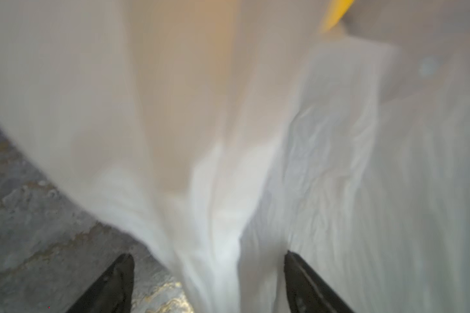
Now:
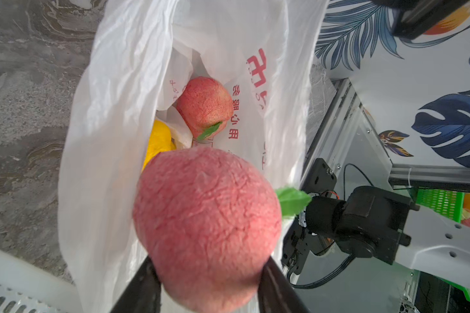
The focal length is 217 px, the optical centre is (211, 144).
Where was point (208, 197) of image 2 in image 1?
moved
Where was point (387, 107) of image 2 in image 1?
out of view
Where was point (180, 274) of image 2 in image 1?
moved
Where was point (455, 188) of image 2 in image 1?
out of view
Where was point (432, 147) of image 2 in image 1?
out of view
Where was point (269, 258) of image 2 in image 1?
moved
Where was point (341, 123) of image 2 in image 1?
out of view
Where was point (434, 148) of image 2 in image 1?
out of view
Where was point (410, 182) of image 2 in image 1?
out of view
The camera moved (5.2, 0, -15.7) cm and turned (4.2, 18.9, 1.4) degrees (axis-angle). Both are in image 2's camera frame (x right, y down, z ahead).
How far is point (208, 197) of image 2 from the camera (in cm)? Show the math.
Same point in image 1: it moved, so can't triangulate
Depth ≈ 7.8 cm
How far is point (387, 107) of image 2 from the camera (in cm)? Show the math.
Same point in image 1: out of view, so can't triangulate
Depth ≈ 49.6 cm
